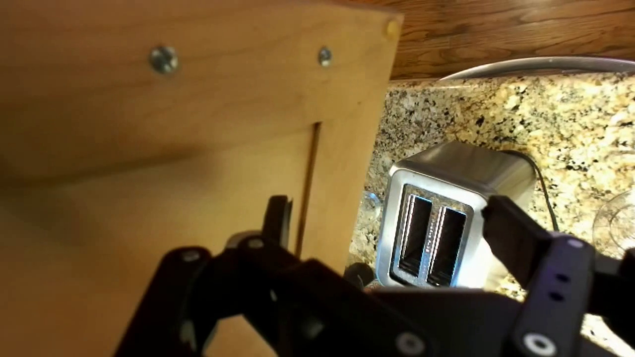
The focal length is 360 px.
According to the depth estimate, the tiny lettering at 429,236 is 24 inches from the camera.
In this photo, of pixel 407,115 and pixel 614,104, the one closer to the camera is pixel 614,104.
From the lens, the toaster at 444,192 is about 22 inches away.
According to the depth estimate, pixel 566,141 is 23 inches from the camera.
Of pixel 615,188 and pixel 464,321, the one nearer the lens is pixel 464,321.
